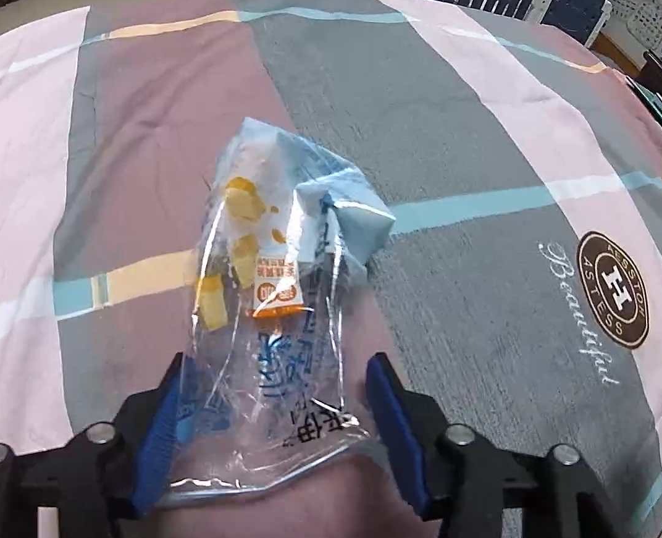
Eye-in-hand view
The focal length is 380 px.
Roughly how far is the surface at (410, 458) from the surface at (559, 101) in the actual scene? A rough figure will do. About 366 mm
Straight-line distance, the surface at (54, 296) to the surface at (346, 260)? A rough figure will do. About 110 mm
I want to know how far the surface at (54, 296) is from the camera. A rough figure will do. About 116 mm
How do the surface at (410, 458) and the surface at (556, 293) compare, which is closer to the camera? The surface at (410, 458)
camera to the surface at (83, 349) distance pls
A rough figure will do. About 111 mm
How far from the camera would you say the surface at (559, 101) is? A rough figure will do. About 298 mm
How far does the camera sit from the surface at (519, 320)? A rough figure will do. About 162 mm
